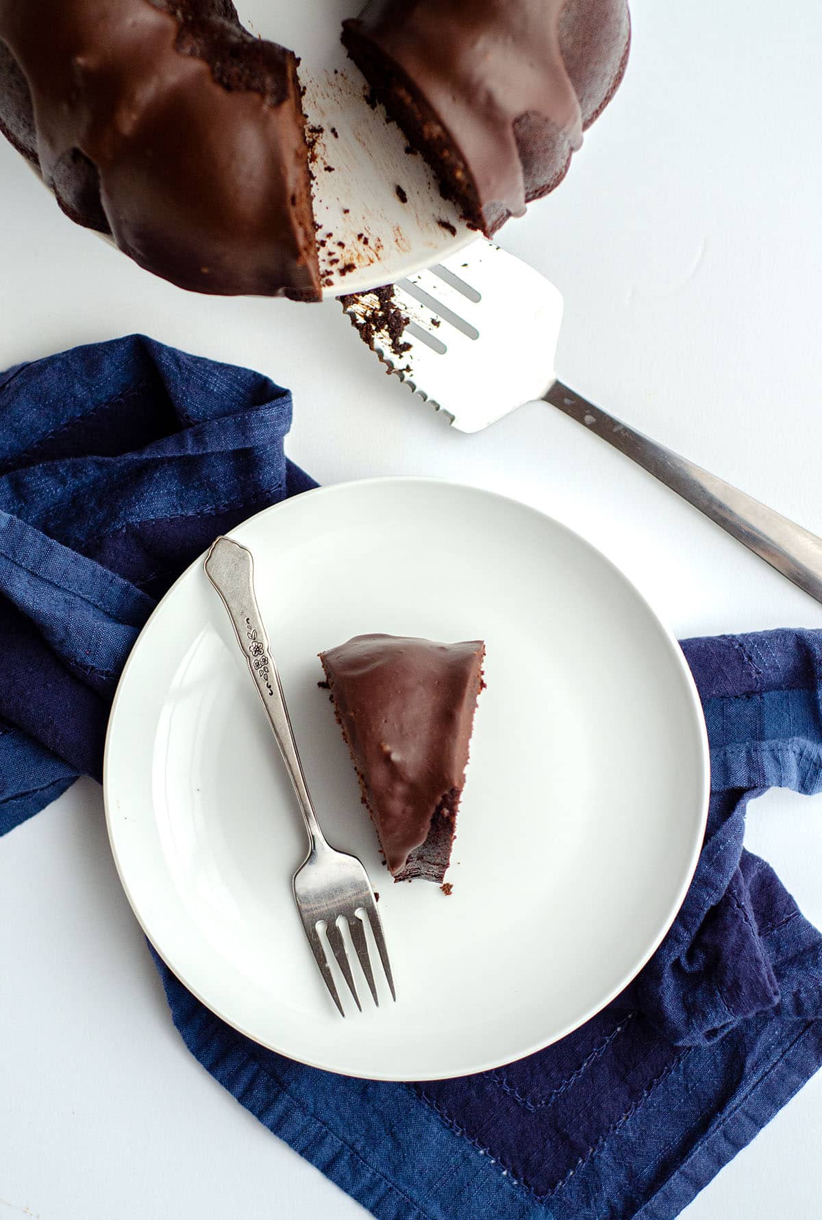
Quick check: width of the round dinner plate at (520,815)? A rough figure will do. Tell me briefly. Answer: Maybe 22 cm.
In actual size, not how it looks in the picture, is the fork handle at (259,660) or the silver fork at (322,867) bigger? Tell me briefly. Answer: my pick is the silver fork
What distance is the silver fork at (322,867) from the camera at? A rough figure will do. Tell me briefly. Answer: The silver fork at (322,867) sits about 47 cm away.
